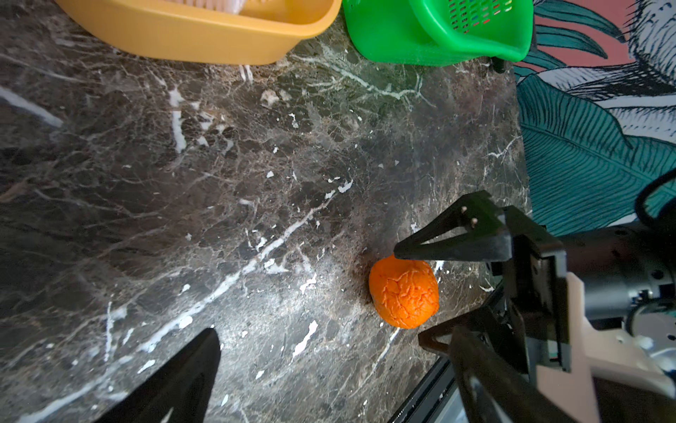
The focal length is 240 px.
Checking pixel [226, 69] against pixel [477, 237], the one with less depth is pixel [477, 237].
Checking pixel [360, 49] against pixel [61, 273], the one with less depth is pixel [61, 273].
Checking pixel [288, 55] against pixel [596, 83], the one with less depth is pixel [288, 55].
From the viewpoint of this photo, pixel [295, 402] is 0.20 m away.
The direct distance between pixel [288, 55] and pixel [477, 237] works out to 0.20 m.
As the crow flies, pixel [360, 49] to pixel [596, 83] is 0.59 m.
